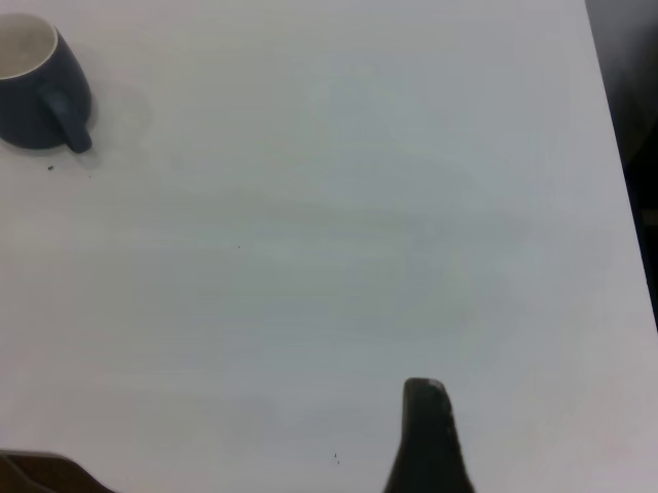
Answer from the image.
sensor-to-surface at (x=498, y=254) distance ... 52.6 cm
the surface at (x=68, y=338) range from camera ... 48.1 cm
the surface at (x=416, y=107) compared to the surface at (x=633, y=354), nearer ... the surface at (x=633, y=354)
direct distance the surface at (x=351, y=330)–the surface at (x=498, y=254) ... 14.3 cm
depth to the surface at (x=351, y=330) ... 48.9 cm
